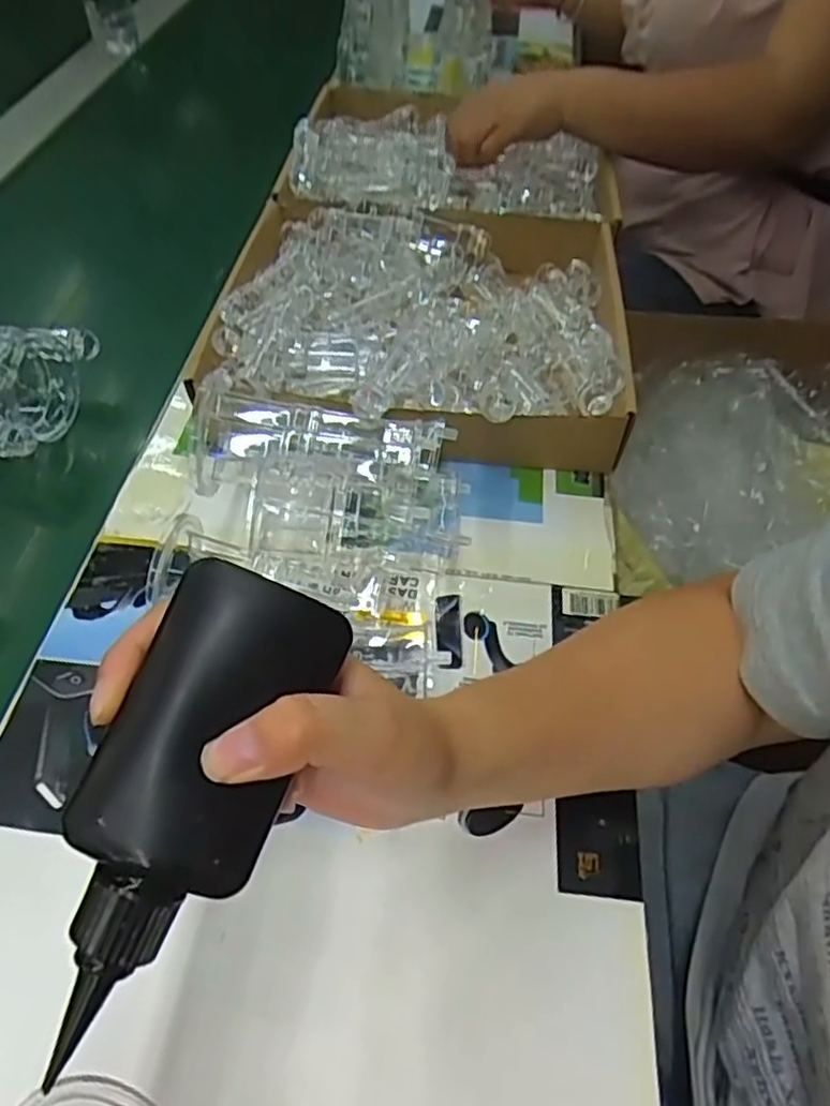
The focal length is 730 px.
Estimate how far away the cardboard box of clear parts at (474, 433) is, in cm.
58.4
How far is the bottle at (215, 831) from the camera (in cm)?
20.8
